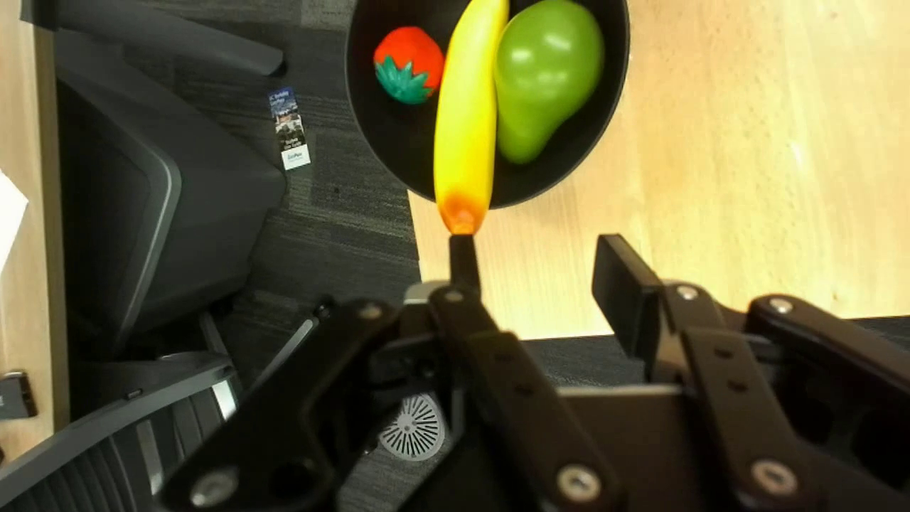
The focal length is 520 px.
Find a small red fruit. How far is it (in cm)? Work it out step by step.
Location: (413, 56)
Endpoints: (384, 90), (434, 41)
Size in pixels = √((434 − 384)² + (90 − 41)²) = 70 px
Actual size ≈ 4.6 cm
Distance from the camera = focal length × actual size / size in pixels = 520 × 4.6 / 70 = 34.2 cm
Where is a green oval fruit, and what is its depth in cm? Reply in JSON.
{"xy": [547, 63], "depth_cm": 29.0}
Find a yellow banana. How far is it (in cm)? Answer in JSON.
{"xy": [465, 128], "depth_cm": 29.8}
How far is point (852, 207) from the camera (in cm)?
30.3
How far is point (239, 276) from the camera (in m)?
1.489
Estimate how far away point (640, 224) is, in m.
0.345
